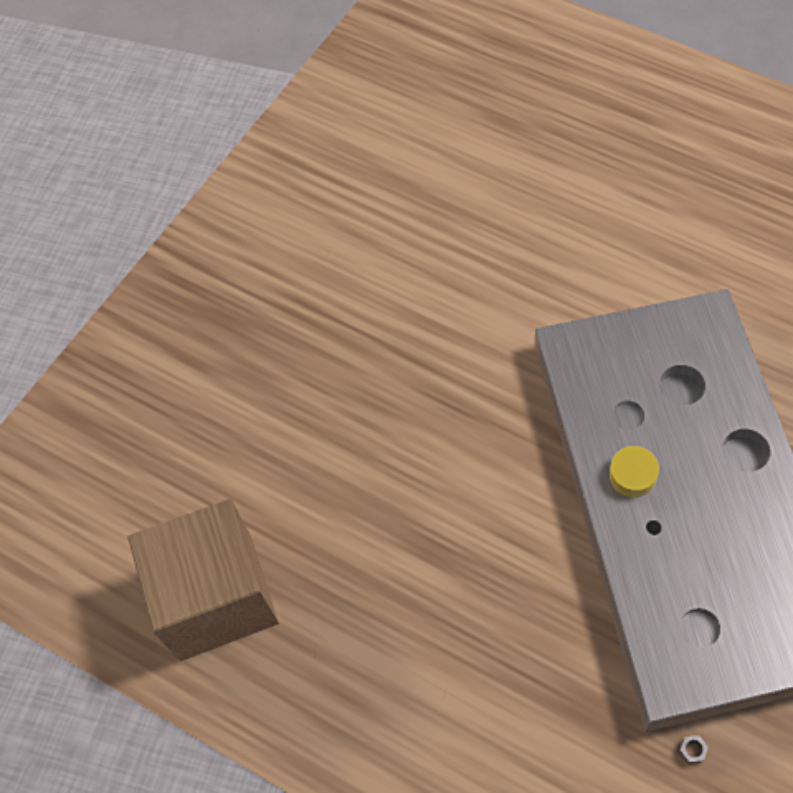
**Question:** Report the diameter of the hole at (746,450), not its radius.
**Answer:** ~21 millimetres.

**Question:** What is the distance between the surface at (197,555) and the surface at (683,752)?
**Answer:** ~206 millimetres.

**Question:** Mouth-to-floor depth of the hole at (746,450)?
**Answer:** ~9 millimetres.

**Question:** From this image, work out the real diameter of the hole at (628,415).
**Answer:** ~15 millimetres.

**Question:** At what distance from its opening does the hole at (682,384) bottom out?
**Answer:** ~9 millimetres.

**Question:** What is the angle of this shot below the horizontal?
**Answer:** ~61°.

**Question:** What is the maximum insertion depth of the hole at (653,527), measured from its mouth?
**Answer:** ~11 millimetres.

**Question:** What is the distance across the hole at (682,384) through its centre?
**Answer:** ~21 millimetres.

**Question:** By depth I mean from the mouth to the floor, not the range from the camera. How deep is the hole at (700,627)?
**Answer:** ~4 millimetres.

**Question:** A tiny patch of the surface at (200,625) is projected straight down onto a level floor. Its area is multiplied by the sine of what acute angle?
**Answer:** ~0°.

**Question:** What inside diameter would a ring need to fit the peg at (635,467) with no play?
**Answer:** ~21 millimetres.

